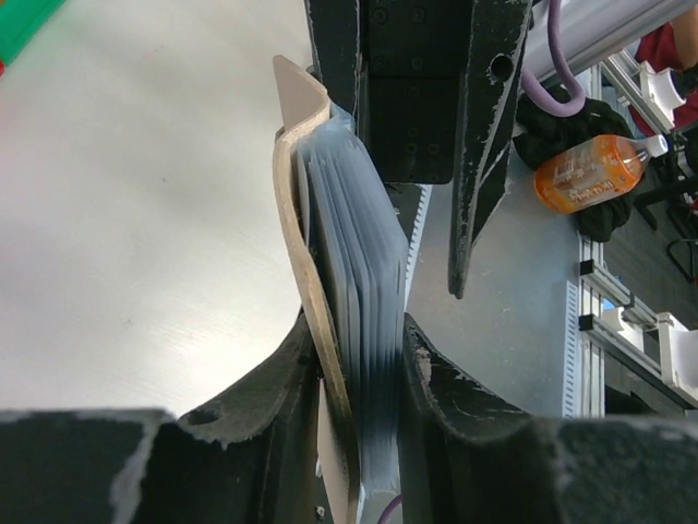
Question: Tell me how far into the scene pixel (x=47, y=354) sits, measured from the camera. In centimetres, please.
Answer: 35.4 centimetres

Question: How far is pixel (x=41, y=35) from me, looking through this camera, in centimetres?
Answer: 41.0 centimetres

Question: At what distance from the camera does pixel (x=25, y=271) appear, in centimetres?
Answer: 35.9 centimetres

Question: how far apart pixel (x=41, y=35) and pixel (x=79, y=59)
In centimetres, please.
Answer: 3.1 centimetres

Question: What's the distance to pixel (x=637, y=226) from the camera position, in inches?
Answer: 130.0 inches

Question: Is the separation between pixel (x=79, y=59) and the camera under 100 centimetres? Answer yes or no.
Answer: yes

